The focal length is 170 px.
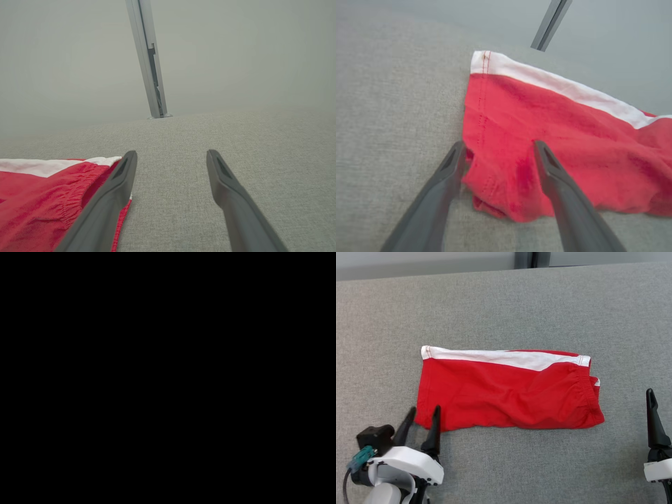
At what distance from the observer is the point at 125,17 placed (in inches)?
22.18

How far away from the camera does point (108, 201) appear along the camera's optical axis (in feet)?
0.23

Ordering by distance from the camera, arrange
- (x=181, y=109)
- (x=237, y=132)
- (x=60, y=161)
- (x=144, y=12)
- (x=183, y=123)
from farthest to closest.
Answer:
(x=181, y=109)
(x=144, y=12)
(x=183, y=123)
(x=237, y=132)
(x=60, y=161)

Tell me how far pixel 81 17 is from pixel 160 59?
0.912ft

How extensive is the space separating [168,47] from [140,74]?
134 mm

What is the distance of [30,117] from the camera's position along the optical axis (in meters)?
0.73

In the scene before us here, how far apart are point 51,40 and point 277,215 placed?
762 millimetres

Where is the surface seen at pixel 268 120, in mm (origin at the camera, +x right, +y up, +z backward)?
(191, 12, -330)

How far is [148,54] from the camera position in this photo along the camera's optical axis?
2.039ft

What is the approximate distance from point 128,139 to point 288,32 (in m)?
0.61

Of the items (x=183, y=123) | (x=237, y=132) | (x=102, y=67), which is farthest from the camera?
(x=102, y=67)

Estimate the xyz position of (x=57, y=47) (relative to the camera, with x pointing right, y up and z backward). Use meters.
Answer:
(-0.379, 0.268, -0.605)

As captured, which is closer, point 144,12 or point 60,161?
point 60,161

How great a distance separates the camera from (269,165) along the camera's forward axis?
0.22m

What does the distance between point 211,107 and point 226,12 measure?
0.31m

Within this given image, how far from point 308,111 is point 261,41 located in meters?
0.34

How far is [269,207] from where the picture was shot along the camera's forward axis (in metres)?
0.17

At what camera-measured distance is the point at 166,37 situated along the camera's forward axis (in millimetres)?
592

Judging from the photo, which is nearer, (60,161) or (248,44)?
(60,161)

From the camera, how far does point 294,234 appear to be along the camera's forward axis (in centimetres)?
13.9

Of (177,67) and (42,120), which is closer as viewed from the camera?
(177,67)

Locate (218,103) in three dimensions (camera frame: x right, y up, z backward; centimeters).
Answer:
(19.9, 8.8, -69.1)

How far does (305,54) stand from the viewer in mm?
591
